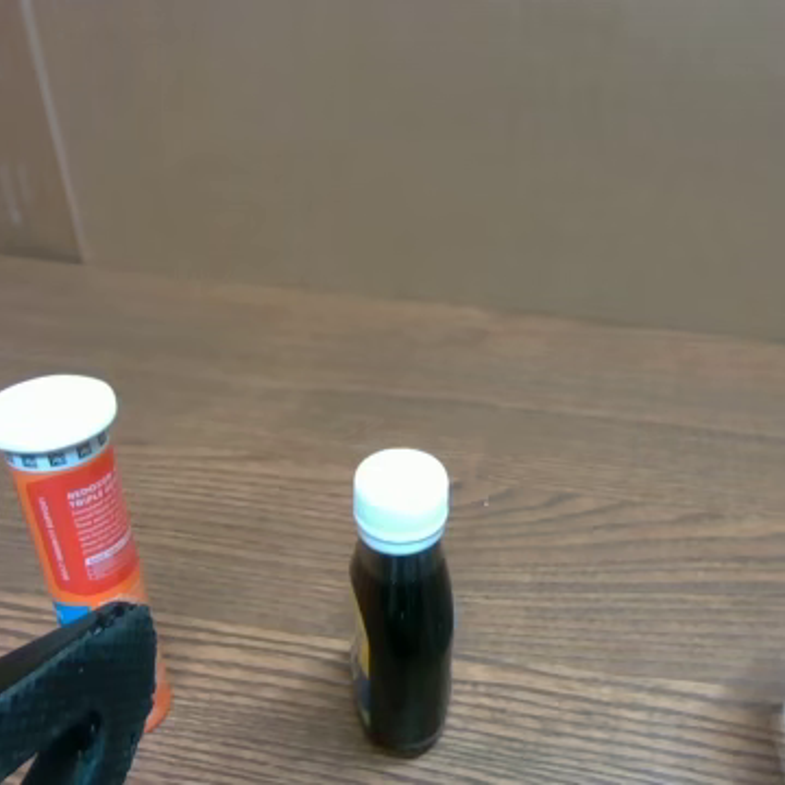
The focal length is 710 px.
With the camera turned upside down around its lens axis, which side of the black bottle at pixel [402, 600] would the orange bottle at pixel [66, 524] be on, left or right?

Right.

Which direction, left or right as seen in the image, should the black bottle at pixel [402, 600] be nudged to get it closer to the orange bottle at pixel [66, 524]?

Left.

